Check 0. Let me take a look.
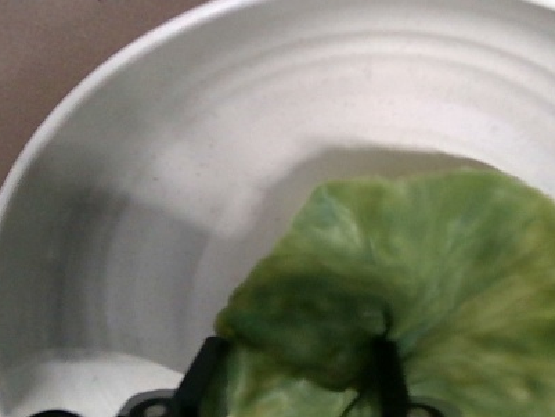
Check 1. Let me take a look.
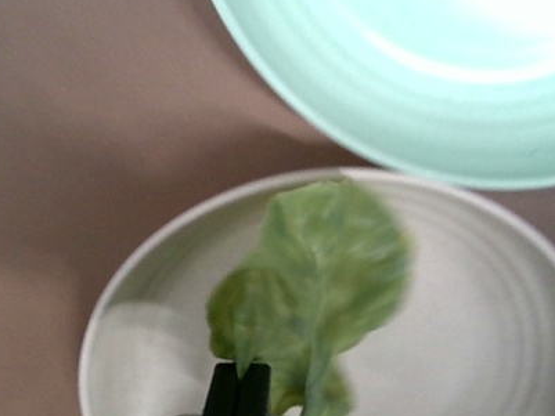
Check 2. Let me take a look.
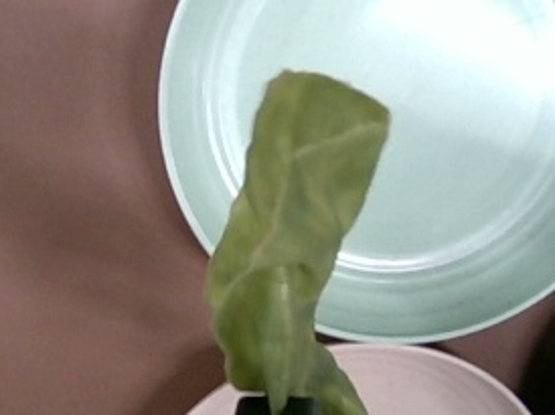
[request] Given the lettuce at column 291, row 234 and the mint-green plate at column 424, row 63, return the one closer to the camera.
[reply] the lettuce
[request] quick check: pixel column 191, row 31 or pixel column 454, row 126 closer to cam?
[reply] pixel column 191, row 31
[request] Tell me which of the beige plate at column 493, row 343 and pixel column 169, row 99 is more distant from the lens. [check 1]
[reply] the beige plate at column 493, row 343
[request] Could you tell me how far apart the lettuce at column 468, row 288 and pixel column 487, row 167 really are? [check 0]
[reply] 0.032m
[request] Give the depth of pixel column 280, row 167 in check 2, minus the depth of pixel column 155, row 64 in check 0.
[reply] 0.034m
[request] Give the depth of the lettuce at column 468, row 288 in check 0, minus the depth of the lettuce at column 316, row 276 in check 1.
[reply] -0.065m
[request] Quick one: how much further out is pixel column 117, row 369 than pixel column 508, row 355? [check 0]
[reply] 0.026m
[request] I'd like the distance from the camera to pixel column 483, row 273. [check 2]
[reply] 0.335m
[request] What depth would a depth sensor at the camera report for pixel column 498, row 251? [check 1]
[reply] 0.191m
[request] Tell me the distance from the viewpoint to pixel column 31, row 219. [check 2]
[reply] 0.318m
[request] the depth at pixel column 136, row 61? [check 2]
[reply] 0.302m
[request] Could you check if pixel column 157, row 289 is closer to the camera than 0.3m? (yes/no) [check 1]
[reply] yes
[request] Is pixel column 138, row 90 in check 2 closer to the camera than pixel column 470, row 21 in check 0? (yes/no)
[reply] no
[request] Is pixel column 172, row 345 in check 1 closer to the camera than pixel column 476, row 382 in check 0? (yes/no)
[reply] no
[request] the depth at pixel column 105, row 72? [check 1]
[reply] 0.180m
